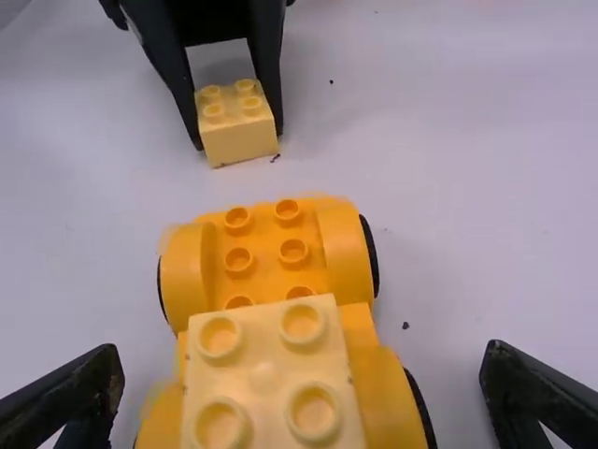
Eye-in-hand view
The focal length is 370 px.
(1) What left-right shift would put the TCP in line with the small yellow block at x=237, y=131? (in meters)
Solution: left: 0.03
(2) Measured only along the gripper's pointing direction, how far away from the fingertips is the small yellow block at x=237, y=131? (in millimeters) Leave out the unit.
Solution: 88
